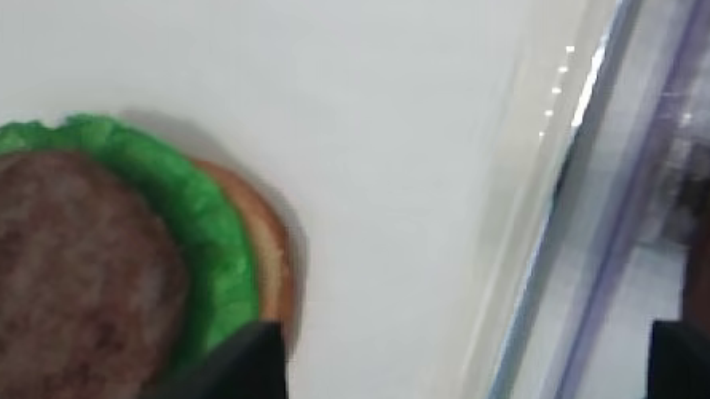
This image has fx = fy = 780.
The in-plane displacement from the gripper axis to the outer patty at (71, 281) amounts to 124 mm to the left and 43 mm down.
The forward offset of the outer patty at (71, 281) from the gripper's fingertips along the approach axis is 119 mm.
